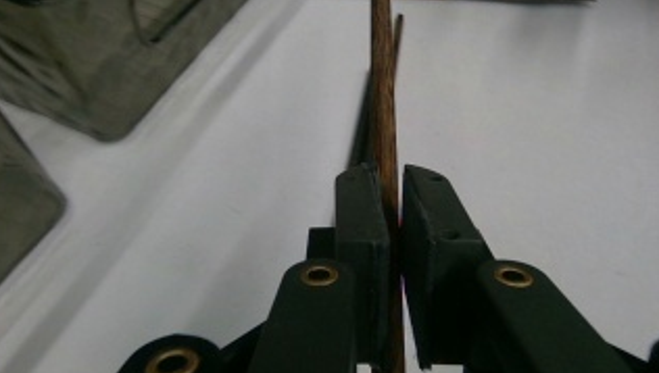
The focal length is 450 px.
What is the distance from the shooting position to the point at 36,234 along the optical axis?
18.2cm

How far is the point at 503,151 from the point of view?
0.771 ft

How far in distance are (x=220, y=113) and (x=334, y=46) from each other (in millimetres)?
80

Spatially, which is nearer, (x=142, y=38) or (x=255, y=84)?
(x=142, y=38)

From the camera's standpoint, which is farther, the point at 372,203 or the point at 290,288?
the point at 372,203

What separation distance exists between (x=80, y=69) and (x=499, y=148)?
19.6cm

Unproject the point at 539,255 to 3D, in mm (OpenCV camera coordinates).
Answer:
(97, 32, 205)

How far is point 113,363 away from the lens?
0.167m

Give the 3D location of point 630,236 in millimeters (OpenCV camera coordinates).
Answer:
(147, 25, 214)

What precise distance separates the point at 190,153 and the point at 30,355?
100mm

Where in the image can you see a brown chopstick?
(382, 82)

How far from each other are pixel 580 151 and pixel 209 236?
0.648ft

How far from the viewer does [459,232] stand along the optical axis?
0.076m

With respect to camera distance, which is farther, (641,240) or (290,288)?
(641,240)

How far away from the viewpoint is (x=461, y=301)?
0.073m

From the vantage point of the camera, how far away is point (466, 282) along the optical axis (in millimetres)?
73

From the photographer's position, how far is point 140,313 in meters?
0.177

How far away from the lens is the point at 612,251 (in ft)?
0.687
